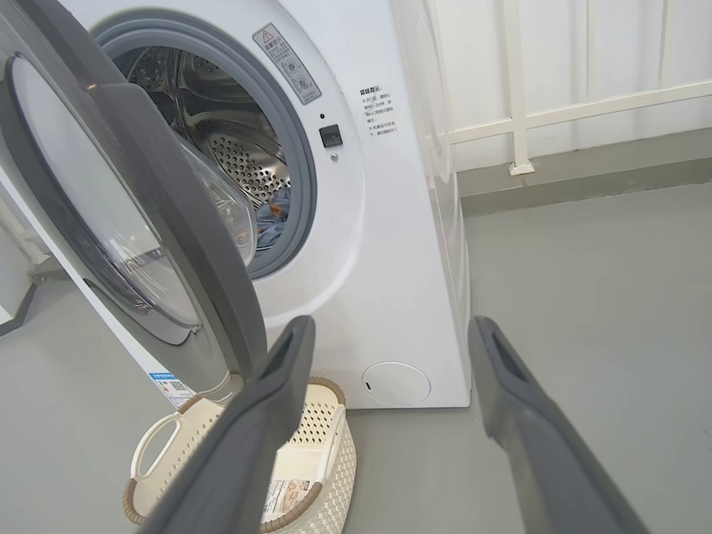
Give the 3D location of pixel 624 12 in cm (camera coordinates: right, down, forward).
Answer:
(69.4, -66.0, 92.8)

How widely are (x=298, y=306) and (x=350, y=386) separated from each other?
15.9cm

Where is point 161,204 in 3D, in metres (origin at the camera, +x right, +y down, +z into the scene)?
(-0.111, -0.036, 0.228)

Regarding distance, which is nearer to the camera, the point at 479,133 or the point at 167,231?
the point at 167,231

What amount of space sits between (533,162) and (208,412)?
113.8cm

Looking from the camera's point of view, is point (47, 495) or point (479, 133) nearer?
point (47, 495)

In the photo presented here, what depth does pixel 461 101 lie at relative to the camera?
43.93 inches

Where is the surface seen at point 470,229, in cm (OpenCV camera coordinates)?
(33.6, -10.9, 111.4)

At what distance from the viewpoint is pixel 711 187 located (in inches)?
37.64

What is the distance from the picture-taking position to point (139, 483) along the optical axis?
0.52 m

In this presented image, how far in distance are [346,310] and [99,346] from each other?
97.7 cm

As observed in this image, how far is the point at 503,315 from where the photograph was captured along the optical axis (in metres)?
0.77

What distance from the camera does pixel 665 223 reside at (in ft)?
2.86

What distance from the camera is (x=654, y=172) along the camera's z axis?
98.7 cm

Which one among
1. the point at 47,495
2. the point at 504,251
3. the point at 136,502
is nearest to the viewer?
the point at 136,502

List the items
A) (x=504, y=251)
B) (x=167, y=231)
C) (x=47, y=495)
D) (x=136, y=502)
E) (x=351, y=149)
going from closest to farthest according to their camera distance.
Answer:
(x=167, y=231) < (x=351, y=149) < (x=136, y=502) < (x=47, y=495) < (x=504, y=251)

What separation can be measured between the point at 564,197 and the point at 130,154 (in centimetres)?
113.4

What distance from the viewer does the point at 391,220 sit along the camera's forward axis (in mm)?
438

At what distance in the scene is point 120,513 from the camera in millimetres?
629

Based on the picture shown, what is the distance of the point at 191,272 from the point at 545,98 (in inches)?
45.60

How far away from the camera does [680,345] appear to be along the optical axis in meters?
0.58

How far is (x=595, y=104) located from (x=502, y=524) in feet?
3.51

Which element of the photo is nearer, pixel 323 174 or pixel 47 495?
pixel 323 174
